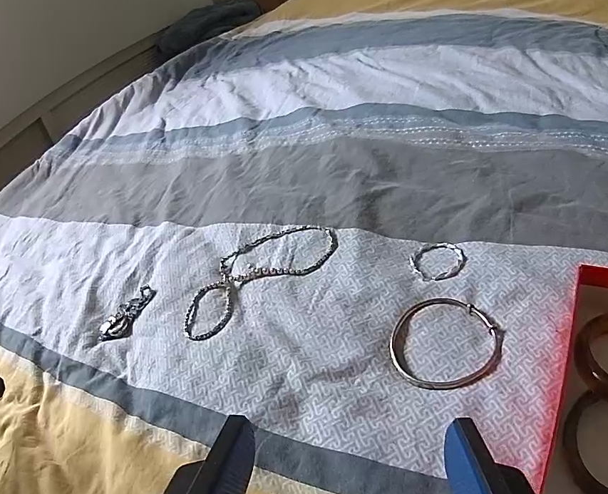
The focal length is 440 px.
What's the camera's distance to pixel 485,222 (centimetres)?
32.8
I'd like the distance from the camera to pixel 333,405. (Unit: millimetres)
245
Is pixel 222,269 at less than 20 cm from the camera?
no
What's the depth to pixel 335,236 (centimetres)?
36.3
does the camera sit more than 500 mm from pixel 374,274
no
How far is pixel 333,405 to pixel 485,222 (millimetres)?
190
